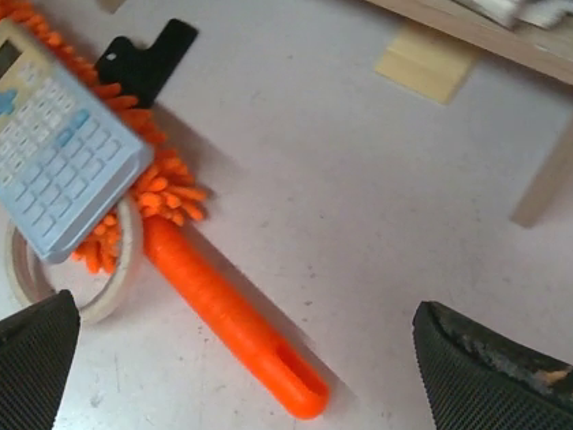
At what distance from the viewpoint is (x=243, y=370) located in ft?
0.93

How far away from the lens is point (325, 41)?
368mm

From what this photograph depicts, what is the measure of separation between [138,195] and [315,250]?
0.10 m

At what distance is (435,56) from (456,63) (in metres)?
0.01

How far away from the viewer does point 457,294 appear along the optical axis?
0.29 m

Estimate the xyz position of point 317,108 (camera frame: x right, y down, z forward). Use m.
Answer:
(0.019, -0.067, 0.347)

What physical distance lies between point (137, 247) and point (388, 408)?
153 mm

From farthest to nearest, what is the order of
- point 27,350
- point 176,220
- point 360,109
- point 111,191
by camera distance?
point 360,109 → point 176,220 → point 111,191 → point 27,350

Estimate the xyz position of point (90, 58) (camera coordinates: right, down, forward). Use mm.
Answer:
(-142, -113, 388)

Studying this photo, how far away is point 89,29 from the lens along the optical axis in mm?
400

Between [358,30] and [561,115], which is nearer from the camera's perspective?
[561,115]

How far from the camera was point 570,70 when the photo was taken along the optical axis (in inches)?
7.71

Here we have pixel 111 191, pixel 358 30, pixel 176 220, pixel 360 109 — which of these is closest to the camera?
pixel 111 191

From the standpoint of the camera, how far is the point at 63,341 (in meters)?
0.13

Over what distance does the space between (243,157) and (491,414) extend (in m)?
0.26

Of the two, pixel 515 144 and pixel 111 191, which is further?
pixel 515 144

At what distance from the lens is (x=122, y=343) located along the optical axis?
298 mm

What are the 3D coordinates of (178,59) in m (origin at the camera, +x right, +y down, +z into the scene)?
(-0.075, -0.107, 0.373)

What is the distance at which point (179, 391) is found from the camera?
11.16 inches

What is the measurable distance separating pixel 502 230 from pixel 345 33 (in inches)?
6.49

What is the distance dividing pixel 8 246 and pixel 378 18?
27.7cm

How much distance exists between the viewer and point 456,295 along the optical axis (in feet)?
0.95

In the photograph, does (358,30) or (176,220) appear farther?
(358,30)
